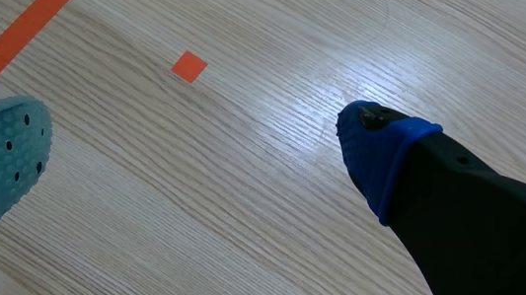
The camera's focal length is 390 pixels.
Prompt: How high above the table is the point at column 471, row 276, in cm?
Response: 20

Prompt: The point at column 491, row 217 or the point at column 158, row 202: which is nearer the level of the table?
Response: point at column 158, row 202

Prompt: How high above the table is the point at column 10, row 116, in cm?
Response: 18

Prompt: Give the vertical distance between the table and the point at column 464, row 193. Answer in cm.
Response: 20

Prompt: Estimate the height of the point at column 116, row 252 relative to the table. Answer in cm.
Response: 0

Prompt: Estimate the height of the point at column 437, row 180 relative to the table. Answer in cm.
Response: 20

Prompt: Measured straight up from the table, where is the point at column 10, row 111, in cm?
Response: 18

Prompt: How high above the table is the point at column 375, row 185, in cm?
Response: 17

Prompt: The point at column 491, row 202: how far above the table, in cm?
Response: 21

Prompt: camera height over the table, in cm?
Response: 27

